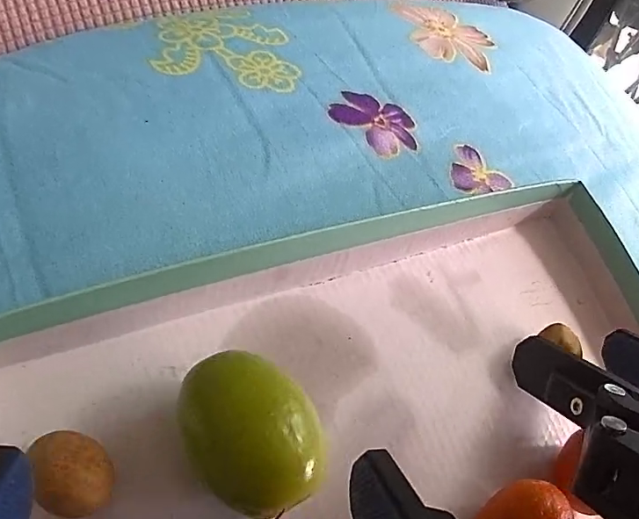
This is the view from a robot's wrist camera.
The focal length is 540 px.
Input: Is the gap between the camera and pixel (280,285) smaller than 87 millimeters?
Output: No.
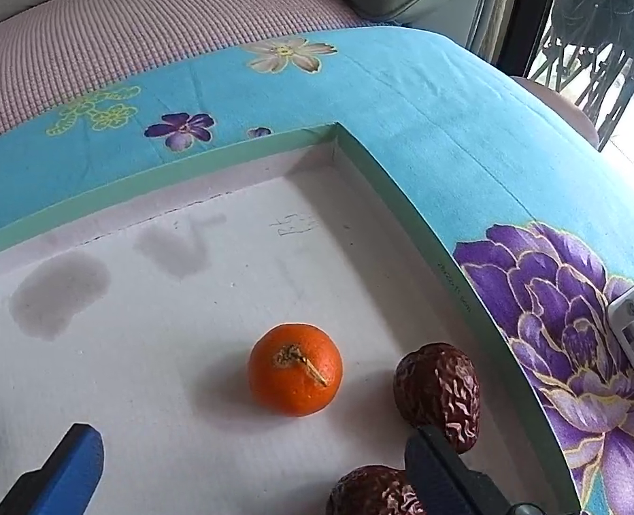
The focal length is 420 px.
Input: Is the gap between the camera and pixel (39,115) smaller than 600 millimeters?
Output: Yes.
